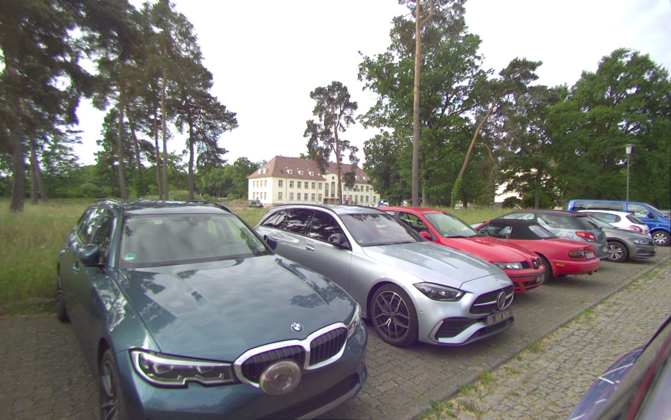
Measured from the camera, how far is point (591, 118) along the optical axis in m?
56.3

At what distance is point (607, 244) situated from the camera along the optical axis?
879 cm

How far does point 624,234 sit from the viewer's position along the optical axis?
10226 millimetres

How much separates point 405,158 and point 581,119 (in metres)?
31.3

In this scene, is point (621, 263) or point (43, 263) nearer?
point (43, 263)

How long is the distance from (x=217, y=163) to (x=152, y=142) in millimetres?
10362

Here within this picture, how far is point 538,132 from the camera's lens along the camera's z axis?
2168 inches

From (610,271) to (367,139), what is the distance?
71.3m

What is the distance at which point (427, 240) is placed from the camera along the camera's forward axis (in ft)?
17.2

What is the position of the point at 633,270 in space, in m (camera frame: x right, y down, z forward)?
(7.55, 1.55, 8.65)

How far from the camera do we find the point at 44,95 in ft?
20.1

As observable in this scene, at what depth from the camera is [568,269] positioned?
22.1 feet

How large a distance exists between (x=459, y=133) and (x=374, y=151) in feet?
93.7

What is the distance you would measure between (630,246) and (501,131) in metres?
38.7

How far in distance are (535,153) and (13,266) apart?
5619 cm

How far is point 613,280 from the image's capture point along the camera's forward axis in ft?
24.1

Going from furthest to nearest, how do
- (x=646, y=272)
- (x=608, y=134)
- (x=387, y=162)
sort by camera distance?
(x=387, y=162) → (x=608, y=134) → (x=646, y=272)

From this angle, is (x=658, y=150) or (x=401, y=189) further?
(x=401, y=189)

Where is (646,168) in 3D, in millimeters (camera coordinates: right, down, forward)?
(48252, -5485, 53144)

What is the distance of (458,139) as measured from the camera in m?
53.4

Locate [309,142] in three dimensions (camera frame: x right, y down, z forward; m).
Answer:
(-3.50, -10.05, 57.09)

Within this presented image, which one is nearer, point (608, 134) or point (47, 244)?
point (47, 244)

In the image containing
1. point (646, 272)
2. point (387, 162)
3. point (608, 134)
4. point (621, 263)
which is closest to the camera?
point (646, 272)
